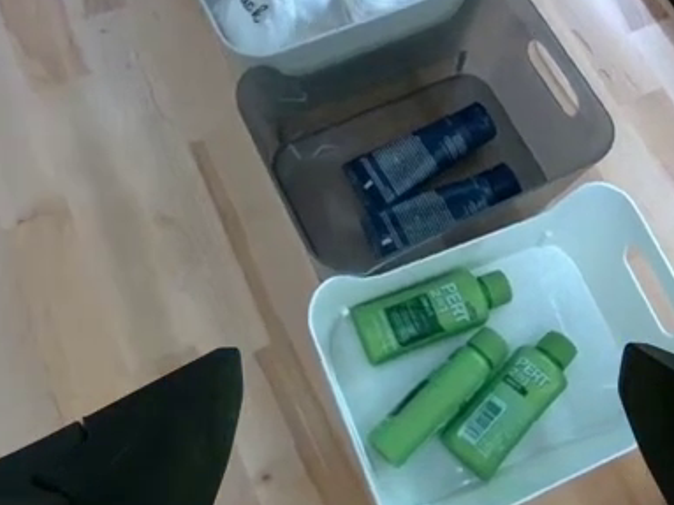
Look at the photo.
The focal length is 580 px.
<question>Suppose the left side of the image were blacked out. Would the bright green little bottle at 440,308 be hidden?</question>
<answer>no</answer>
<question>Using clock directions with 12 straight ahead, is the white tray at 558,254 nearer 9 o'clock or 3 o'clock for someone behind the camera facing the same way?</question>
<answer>3 o'clock</answer>
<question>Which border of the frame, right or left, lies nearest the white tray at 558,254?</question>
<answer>right</answer>
